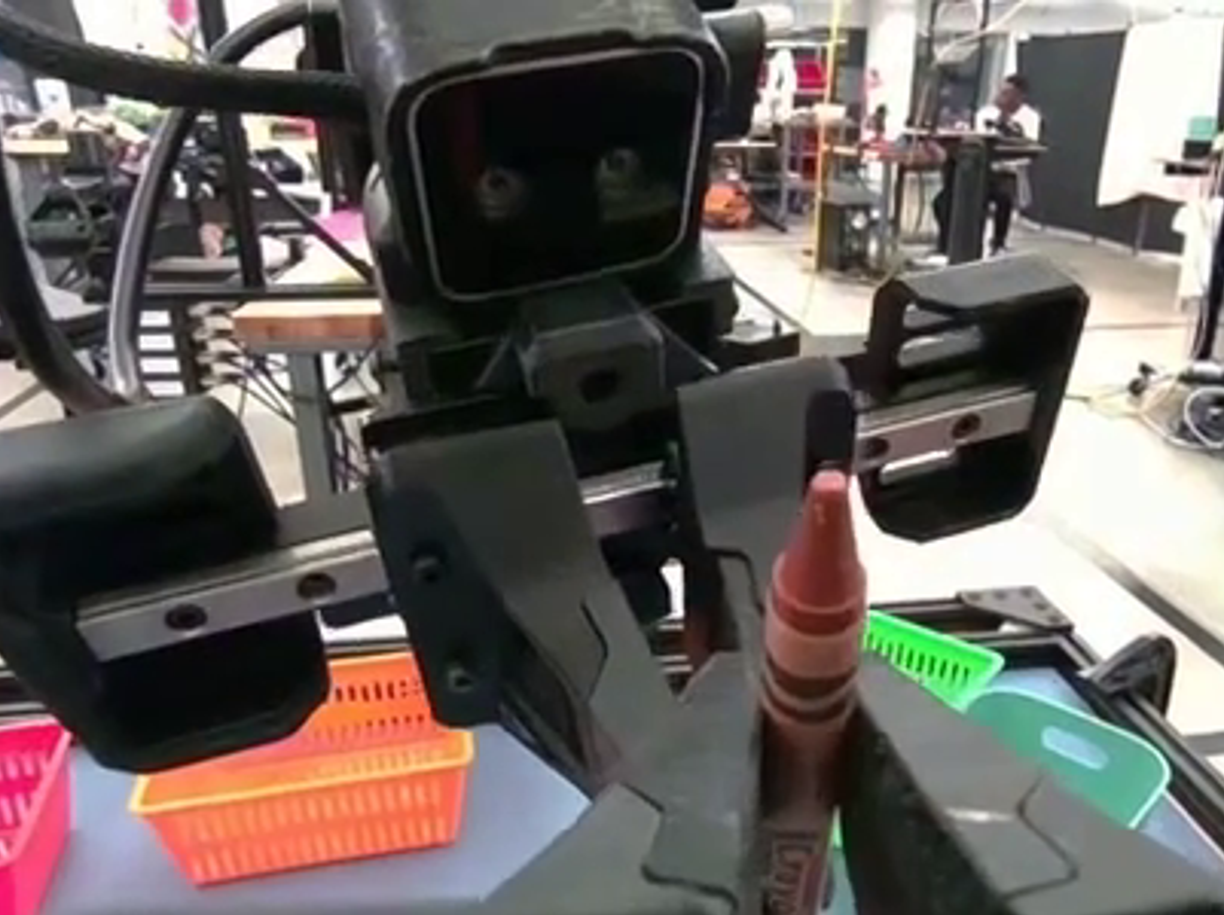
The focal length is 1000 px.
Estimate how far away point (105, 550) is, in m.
0.15
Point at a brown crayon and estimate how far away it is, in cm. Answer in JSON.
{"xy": [816, 596], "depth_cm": 8.0}
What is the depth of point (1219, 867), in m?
0.48
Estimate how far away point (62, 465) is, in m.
0.14
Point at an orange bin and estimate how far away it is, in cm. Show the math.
Pixel: (343, 794)
Endpoints: (133, 796), (471, 740)
Span in pixels = √((471 - 133)² + (796 - 740)²) = 343 px
Physical span ≈ 16.0 cm
Distance from the camera = focal length × physical span / span in pixels = 1000 × 16.0 / 343 = 46.6 cm
